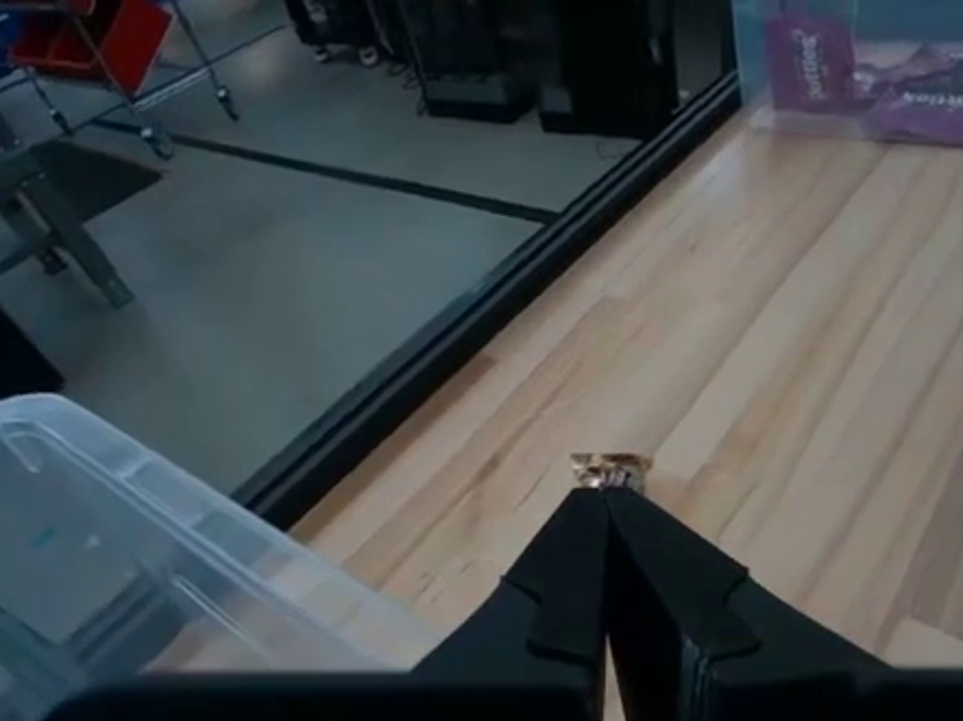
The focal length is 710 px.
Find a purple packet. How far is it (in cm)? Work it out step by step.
Position in the image: (809, 40)
Endpoints: (770, 63), (852, 63)
Size in the image = 852 - 770 = 82 px
Actual size ~ 5.5 cm
Depth = focal length * actual size / size in the image = 710 * 5.5 / 82 = 47.6 cm
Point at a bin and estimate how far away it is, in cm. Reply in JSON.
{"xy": [49, 569], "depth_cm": 23.4}
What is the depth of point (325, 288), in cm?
218.8
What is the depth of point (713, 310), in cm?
40.0
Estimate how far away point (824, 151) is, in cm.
50.1
